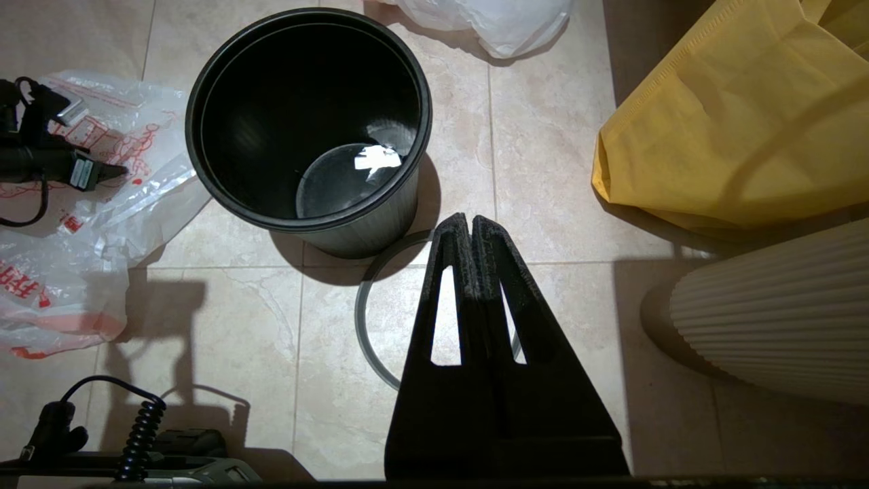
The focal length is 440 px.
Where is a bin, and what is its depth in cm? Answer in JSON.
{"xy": [271, 87], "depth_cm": 54.4}
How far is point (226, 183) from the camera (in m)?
0.473
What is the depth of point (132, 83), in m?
0.721
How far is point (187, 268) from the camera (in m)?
0.681
